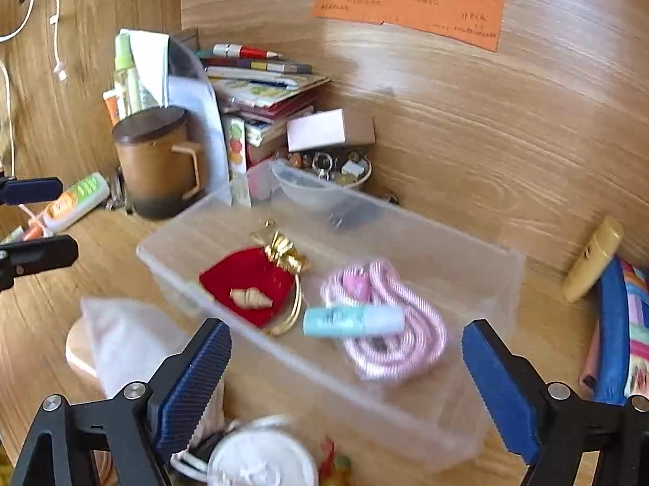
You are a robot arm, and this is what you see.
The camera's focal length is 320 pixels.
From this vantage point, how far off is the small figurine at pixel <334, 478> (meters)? Approximately 0.157 meters.
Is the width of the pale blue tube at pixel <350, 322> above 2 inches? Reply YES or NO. NO.
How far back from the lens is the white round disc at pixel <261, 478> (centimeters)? Approximately 14.1 centimeters.
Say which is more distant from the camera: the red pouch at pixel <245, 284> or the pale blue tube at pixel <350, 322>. The red pouch.
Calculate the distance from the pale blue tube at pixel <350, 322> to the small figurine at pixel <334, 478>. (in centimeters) Approximately 10.9 centimeters.
